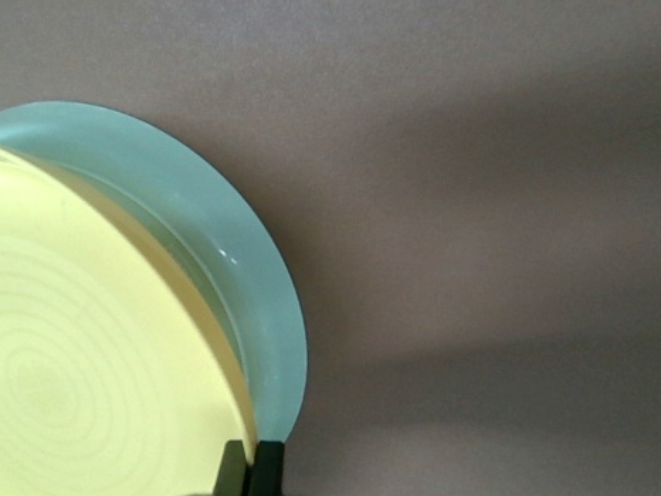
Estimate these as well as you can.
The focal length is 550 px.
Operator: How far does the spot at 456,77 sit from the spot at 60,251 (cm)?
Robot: About 12.5 cm apart.
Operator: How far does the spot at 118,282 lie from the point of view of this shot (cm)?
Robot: 15.2 cm, roughly.
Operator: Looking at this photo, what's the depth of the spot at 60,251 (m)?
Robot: Depth: 0.155 m.
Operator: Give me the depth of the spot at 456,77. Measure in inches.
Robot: About 6.4 in from the camera.
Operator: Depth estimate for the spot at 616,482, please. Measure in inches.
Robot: Approximately 7.6 in.
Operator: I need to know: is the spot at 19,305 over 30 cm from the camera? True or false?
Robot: false
